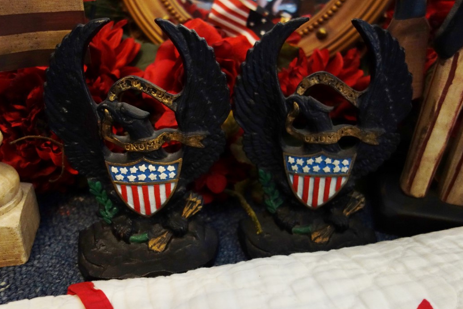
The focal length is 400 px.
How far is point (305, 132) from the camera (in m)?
0.28
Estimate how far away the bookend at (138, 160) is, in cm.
29.5
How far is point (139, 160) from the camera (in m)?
0.27
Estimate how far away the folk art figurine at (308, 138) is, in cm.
30.6
